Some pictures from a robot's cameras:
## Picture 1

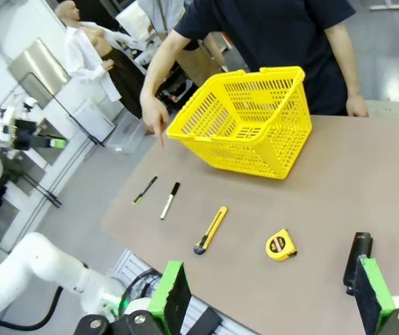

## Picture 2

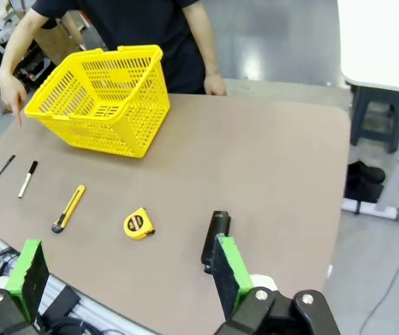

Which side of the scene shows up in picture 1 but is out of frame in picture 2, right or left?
left
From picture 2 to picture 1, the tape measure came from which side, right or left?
left
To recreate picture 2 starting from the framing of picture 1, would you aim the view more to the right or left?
right
